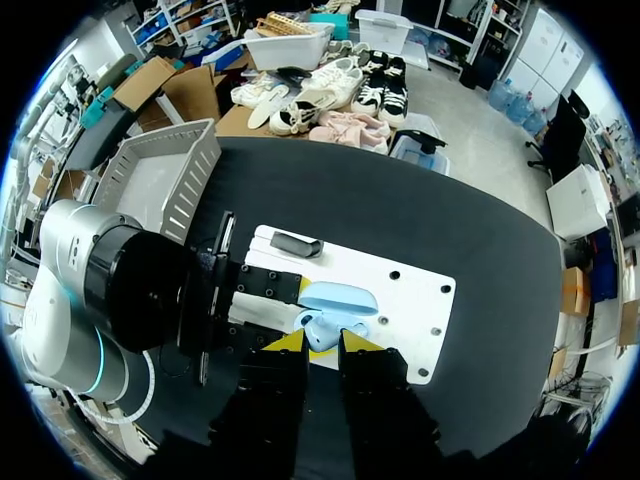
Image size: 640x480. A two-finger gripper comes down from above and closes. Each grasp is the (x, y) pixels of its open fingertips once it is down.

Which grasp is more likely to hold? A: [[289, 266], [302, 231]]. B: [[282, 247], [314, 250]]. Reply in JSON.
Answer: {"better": "A", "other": "too_narrow"}

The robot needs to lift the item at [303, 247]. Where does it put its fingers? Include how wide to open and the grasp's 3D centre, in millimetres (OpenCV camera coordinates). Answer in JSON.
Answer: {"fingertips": [[293, 264], [302, 234]], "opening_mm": 42, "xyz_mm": [-34, -3, 273]}

